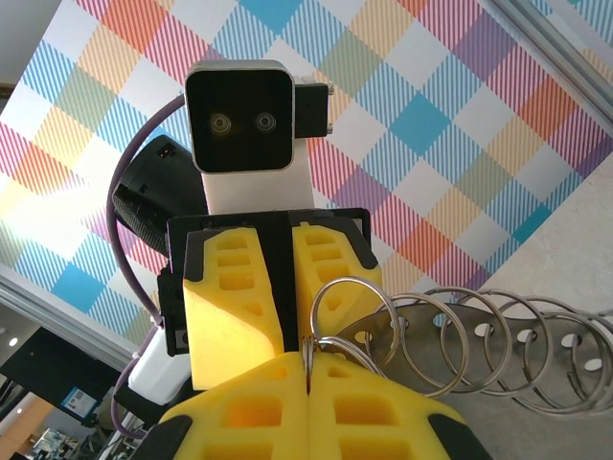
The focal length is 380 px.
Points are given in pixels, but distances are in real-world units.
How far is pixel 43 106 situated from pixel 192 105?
71.7cm

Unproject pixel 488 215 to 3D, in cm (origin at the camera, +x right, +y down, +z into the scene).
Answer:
(38.6, -3.3, 77.3)

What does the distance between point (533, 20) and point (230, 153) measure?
731 mm

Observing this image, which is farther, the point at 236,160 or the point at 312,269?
the point at 236,160

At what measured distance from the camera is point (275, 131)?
16.1 centimetres

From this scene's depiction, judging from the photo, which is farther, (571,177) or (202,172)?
(571,177)

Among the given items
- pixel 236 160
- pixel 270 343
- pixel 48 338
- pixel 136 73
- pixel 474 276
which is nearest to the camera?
pixel 270 343

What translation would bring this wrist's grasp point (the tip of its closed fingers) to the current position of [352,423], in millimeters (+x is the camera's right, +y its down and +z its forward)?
(8, 2, -21)

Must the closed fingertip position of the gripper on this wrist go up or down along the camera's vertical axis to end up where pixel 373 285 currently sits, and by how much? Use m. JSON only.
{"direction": "up", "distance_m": 0.019}

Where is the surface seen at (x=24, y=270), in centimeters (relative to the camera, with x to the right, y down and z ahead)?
(-58.2, 8.2, 78.1)

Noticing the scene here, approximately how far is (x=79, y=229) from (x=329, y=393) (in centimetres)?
82.7

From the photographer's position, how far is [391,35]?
673mm

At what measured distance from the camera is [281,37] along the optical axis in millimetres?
670

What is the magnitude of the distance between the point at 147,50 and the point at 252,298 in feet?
2.330

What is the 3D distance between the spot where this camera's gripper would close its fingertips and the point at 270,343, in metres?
0.012

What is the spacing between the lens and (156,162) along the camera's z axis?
0.760 ft

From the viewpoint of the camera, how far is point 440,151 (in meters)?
0.733

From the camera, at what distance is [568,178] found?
757mm

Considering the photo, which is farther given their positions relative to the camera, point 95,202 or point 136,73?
point 95,202

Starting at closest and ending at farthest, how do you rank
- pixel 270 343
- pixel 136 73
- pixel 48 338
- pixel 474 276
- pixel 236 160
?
pixel 270 343 → pixel 236 160 → pixel 136 73 → pixel 474 276 → pixel 48 338

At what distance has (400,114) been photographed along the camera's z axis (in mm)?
711

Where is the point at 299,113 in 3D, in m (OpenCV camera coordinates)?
(-0.001, -0.050, 0.160)

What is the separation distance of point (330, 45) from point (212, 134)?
1.974 feet

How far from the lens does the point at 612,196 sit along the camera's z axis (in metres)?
0.617

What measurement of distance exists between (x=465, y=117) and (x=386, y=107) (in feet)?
0.510

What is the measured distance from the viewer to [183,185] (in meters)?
0.234

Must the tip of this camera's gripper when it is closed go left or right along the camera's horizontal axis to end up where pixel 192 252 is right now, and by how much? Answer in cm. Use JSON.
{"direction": "left", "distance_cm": 3.9}
